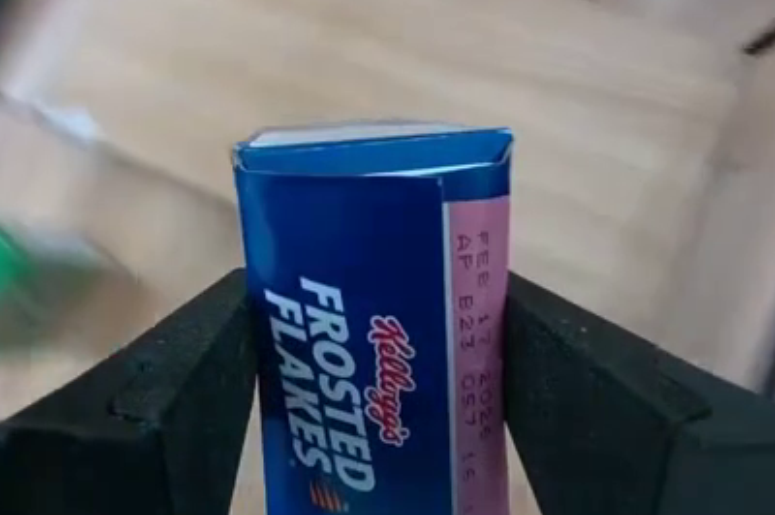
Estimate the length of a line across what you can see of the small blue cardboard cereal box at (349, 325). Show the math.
Physical size ≈ 3.5 cm
Edge pixels: (256, 325), (502, 325)
Apparent size = 502 - 256 = 246 px
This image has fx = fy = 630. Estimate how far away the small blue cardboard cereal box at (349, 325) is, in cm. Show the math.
Depth = focal length × physical size / apparent size = 630 × 3.5 / 246 = 9.0 cm
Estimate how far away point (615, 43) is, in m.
0.371
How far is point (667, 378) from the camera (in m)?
0.067
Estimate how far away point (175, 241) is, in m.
0.440
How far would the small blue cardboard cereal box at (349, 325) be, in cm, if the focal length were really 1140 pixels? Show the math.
Depth = focal length × physical size / apparent size = 1140 × 3.5 / 246 = 16.2 cm
